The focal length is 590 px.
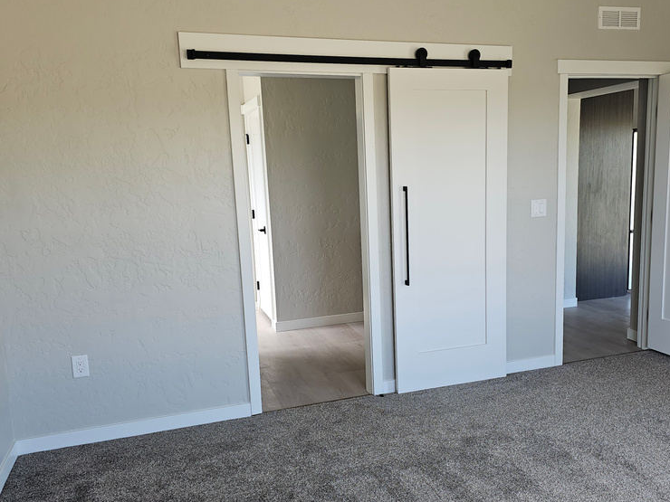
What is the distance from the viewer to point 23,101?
3148 mm

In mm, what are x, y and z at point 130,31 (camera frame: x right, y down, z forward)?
(-1072, -1160, 3254)

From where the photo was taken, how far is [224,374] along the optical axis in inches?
142

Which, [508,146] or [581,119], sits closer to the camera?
[508,146]

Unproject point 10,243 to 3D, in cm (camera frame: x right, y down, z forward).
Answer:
(-168, -3, 320)

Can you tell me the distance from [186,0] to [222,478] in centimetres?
251

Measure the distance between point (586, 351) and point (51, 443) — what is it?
3.74 meters

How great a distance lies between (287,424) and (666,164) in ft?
10.5

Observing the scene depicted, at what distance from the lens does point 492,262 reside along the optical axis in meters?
3.94

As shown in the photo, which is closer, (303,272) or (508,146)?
(508,146)

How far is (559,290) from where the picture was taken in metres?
4.19

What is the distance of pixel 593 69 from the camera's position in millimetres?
4007

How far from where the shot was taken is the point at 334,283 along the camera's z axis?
5.89 m

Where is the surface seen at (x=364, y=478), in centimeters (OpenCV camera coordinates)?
(14, 109, 277)

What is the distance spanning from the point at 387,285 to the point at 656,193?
2.17 metres

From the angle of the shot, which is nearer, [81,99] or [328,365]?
[81,99]

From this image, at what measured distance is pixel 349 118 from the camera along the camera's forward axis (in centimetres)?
567

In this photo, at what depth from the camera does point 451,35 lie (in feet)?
12.3

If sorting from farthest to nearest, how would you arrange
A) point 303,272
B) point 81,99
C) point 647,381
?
1. point 303,272
2. point 647,381
3. point 81,99

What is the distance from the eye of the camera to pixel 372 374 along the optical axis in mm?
3851

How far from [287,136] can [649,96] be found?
3.06m

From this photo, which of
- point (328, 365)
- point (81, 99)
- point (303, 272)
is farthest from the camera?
point (303, 272)

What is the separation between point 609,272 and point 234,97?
472cm
